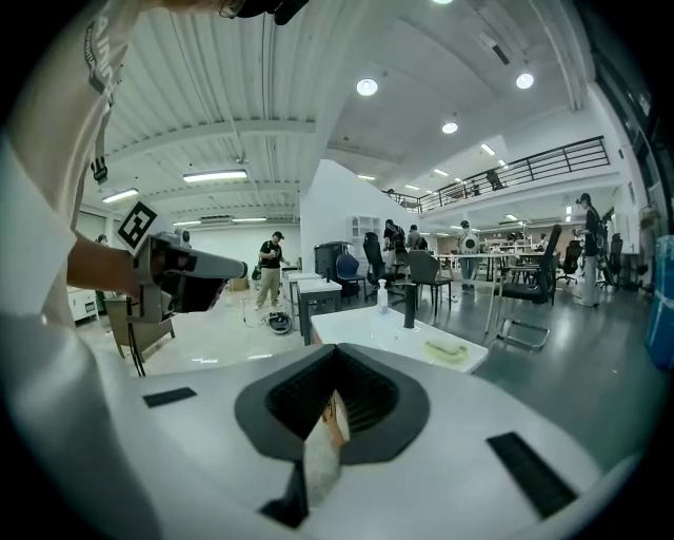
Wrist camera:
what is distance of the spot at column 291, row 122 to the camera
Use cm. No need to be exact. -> The spot at column 291, row 122 sits about 161 centimetres away.
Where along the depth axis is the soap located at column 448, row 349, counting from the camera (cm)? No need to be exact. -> About 39 centimetres from the camera.
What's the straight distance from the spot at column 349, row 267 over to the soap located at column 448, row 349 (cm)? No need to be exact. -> The distance is about 247 centimetres.
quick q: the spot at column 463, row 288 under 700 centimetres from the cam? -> Yep.
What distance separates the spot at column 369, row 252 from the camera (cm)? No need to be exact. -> It's 255 centimetres away.
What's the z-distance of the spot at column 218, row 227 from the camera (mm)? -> The camera is 4670 millimetres from the spot at column 218, row 227.
